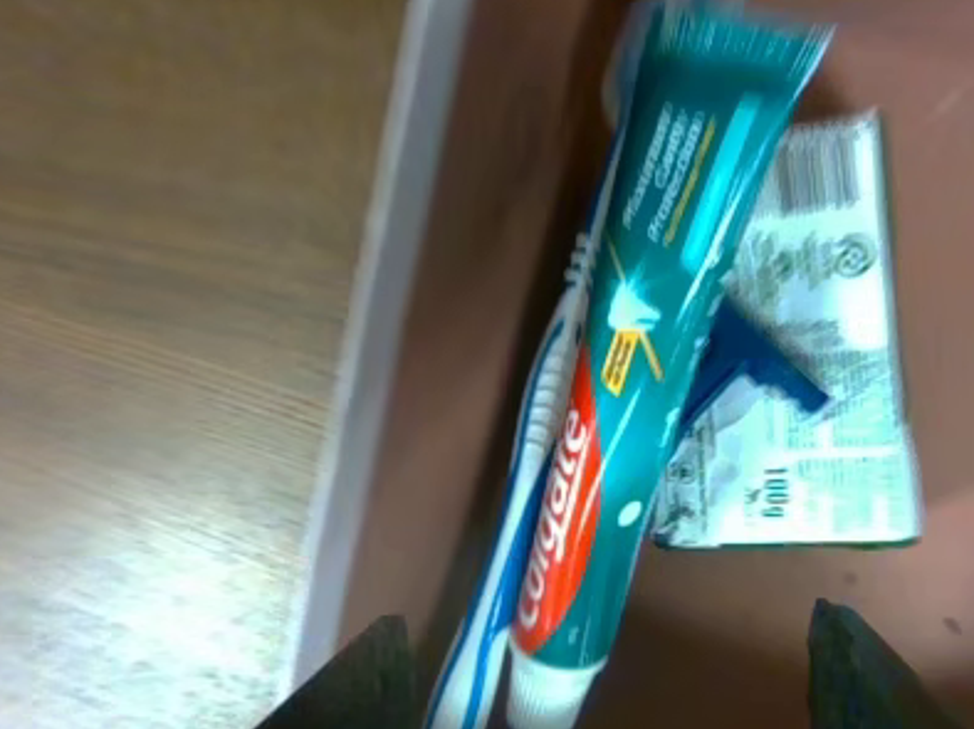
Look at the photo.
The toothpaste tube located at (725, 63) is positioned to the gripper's right.
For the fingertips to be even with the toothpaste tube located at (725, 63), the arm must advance 63 millimetres.
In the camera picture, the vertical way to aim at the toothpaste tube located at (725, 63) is up.
